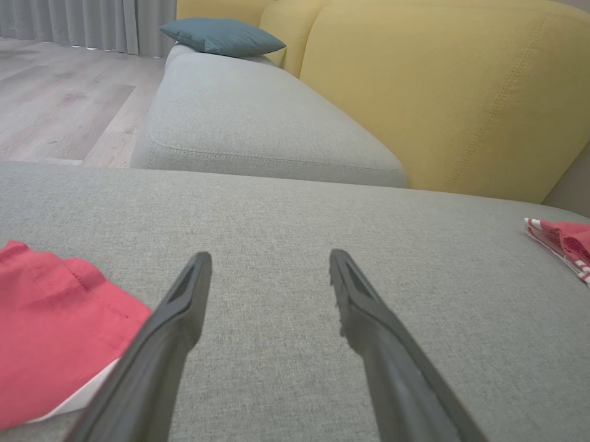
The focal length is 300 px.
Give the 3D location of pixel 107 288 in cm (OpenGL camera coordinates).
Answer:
(-11.7, -4.2, -17.6)

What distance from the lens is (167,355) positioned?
2.56 inches

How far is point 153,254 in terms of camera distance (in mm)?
212

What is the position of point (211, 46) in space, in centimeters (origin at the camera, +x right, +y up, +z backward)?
(-37.9, 79.4, -136.1)

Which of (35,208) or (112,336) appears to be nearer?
(112,336)

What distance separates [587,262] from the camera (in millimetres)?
330

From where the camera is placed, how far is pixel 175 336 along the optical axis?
7.0 cm

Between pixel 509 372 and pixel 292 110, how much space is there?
2.085 feet

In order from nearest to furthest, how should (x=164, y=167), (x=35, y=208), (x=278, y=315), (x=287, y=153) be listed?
1. (x=278, y=315)
2. (x=35, y=208)
3. (x=164, y=167)
4. (x=287, y=153)

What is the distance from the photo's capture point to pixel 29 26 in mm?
2573

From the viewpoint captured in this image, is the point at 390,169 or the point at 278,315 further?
the point at 390,169

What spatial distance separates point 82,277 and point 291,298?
133 millimetres

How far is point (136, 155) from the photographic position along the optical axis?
1.727 ft

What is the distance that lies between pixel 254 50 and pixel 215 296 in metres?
1.607

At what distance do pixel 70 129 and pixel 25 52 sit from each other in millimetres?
1839

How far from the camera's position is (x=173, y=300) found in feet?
0.257

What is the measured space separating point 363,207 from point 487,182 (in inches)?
16.65

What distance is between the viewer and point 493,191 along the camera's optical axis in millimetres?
654

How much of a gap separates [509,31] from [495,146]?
0.195 metres

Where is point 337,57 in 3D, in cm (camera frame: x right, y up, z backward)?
(15.2, 58.8, -111.3)

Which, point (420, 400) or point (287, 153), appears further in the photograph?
point (287, 153)

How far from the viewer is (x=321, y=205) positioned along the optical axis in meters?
0.337

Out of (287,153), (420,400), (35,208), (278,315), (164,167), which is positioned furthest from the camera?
(287,153)
